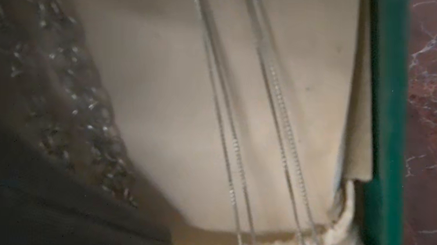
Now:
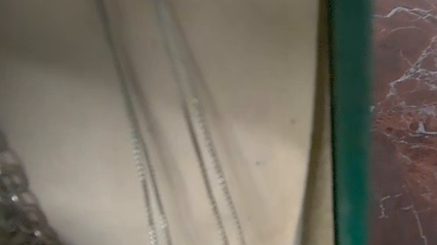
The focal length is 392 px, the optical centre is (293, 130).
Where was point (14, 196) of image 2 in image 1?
[104, 127]
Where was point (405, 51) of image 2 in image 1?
[427, 25]
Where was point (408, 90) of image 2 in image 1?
[430, 60]
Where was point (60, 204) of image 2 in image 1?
[144, 130]
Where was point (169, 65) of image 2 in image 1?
out of view
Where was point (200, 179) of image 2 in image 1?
[263, 97]
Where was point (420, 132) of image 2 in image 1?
out of view
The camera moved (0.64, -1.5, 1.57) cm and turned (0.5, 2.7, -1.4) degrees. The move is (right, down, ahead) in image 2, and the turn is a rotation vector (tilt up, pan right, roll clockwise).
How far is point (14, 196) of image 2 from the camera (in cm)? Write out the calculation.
Same point in image 1: (104, 127)
Lens distortion: small, but non-square pixels can throw off triangulation
Estimated depth ≈ 8.3 cm
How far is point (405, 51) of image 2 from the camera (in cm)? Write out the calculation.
Same point in image 1: (427, 25)
Lens distortion: small, but non-square pixels can throw off triangulation
Estimated depth ≈ 25.3 cm
